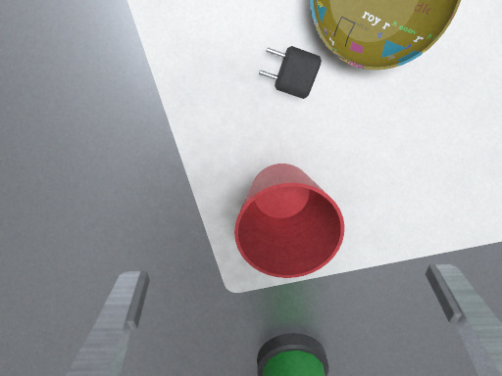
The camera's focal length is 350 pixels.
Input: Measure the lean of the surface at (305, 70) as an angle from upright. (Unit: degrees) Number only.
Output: 90
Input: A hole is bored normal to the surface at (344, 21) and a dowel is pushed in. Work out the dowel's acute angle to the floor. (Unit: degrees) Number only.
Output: 90
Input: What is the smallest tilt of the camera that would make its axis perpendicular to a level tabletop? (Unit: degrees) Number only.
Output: 23
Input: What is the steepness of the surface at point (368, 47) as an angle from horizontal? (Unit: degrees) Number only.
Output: 40
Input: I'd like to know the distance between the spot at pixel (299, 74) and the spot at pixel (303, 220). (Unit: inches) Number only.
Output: 5.5
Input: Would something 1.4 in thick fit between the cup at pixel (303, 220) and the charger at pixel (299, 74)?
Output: yep
